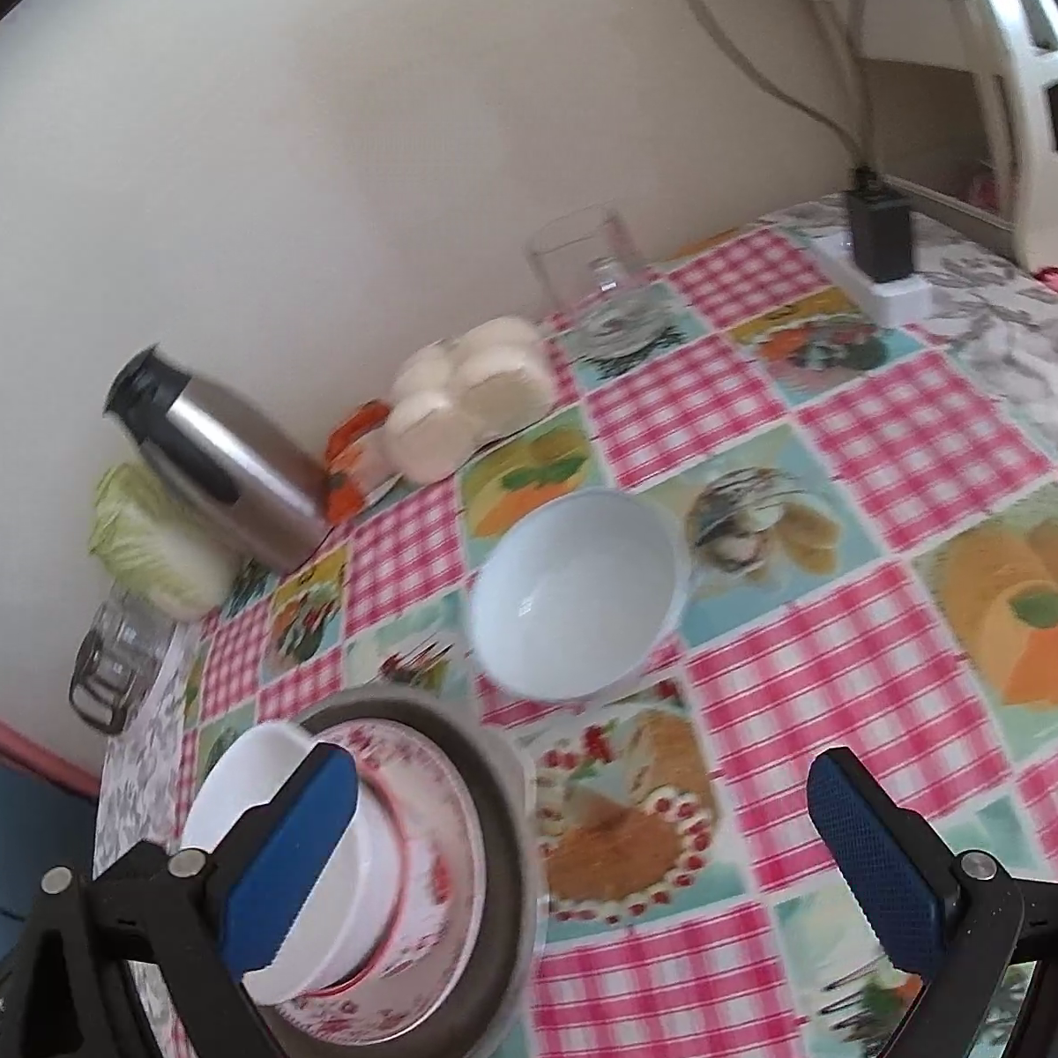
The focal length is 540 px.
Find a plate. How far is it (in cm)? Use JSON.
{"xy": [389, 1000], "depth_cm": 19.5}
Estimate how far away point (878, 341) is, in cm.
30.7
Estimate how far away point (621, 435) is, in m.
0.366
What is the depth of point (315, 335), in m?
0.504
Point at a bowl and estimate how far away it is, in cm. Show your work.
Position in the image: (584, 585)
Edges: (503, 689), (651, 504)
Size in pixels = √((651 - 503)² + (689 - 504)²) = 237 px
Real size ≈ 11.3 cm
Depth = focal length × real size / size in pixels = 540 × 11.3 / 237 = 25.7 cm
